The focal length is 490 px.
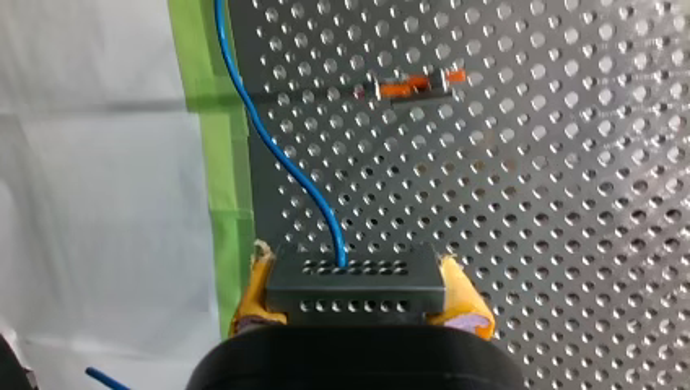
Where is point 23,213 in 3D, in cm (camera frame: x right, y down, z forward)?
(-32.1, 0.5, 48.7)

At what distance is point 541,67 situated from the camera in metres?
0.319

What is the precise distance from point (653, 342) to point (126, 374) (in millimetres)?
472

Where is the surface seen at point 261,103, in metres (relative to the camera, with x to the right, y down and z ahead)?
(-0.066, -0.081, 0.375)

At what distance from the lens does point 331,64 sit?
0.354 metres

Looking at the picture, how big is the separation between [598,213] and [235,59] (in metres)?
0.282

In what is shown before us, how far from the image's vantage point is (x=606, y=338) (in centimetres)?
35.0

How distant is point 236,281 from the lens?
422mm

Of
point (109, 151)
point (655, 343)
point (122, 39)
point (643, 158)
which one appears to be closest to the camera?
point (643, 158)

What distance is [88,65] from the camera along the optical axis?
0.412 metres

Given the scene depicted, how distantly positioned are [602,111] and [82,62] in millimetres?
403

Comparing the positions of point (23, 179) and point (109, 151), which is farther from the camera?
point (23, 179)

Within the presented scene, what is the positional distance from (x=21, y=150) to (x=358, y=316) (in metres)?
0.474

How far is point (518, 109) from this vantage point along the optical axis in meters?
0.327

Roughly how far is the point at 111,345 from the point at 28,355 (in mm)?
138

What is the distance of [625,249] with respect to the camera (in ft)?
1.087

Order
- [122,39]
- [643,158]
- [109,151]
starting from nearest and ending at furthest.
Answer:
[643,158]
[122,39]
[109,151]

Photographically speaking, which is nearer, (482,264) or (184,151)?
(482,264)

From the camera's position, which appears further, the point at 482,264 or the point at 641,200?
the point at 482,264

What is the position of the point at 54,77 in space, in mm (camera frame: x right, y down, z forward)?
(-253, -114, 426)

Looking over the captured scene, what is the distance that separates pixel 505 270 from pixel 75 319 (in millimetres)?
431

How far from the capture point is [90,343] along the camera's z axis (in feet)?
1.685

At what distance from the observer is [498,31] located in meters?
0.318
